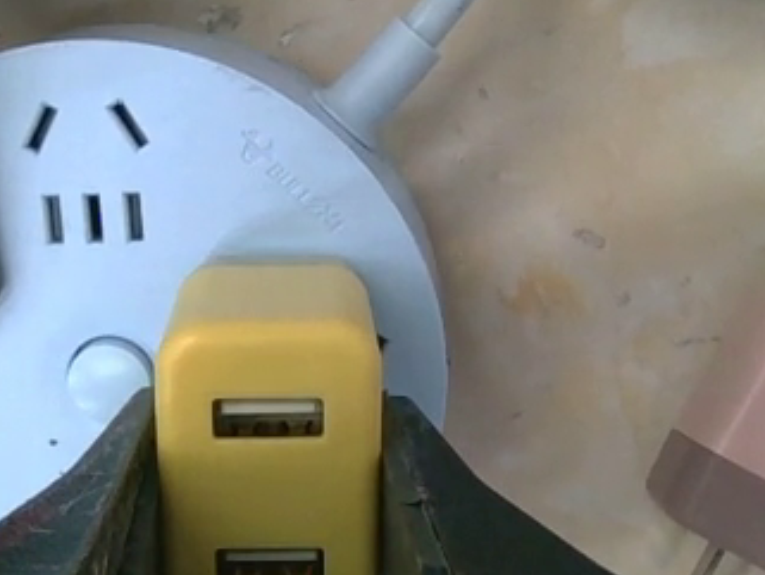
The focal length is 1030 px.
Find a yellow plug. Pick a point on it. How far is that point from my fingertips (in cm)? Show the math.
Where the fingertips would meet: pixel (285, 409), depth ~ 14.9 cm
Yellow plug: pixel (272, 354), depth ~ 11.9 cm
Ahead = object depth - fingertip depth = 11.9 - 14.9 = -3.0 cm
Right of the fingertips ~ -0.1 cm
Down from the fingertips ~ -1.0 cm
Distance = sqrt(ahead**2 + right**2 + down**2) = sqrt((-3.0)**2 + (-0.1)**2 + (-1.0)**2) = 3.2 cm
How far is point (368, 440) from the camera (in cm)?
11.8
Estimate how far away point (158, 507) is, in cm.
11.9
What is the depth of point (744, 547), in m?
0.17
